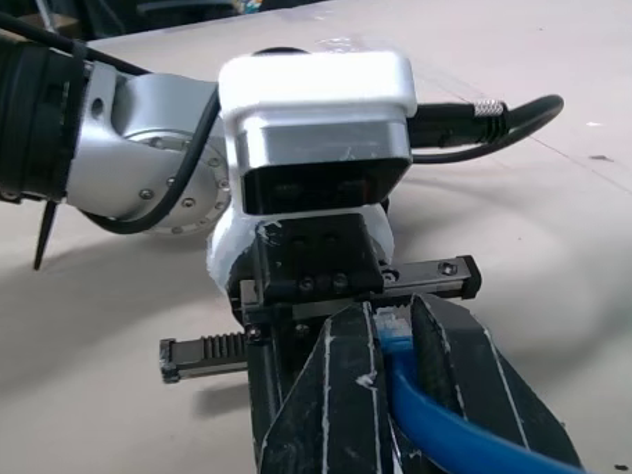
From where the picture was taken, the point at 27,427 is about 187 mm away.
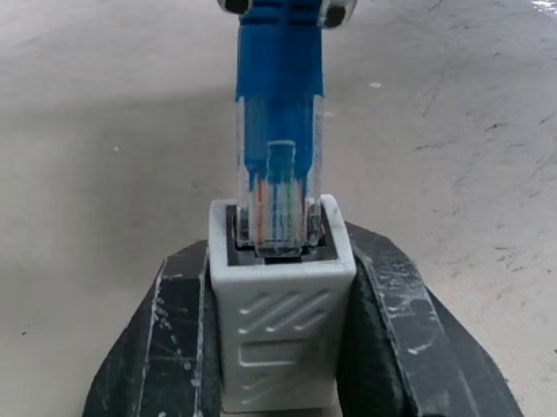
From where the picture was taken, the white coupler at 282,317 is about 79 mm away.
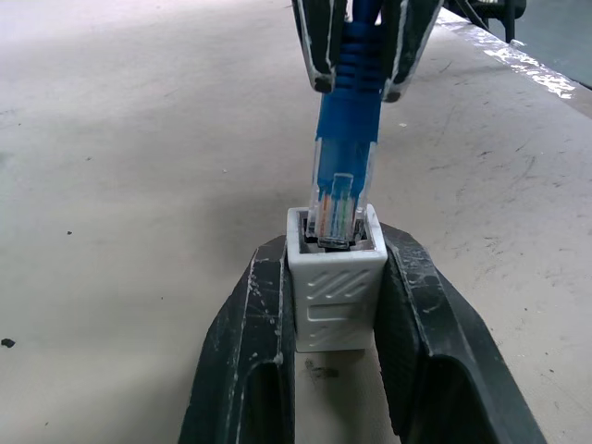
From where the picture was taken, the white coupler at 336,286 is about 78 mm away.
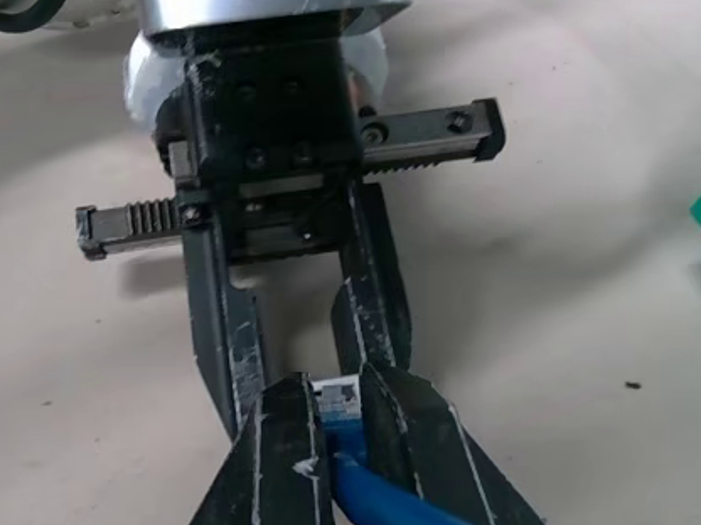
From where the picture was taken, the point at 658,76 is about 233 mm away.
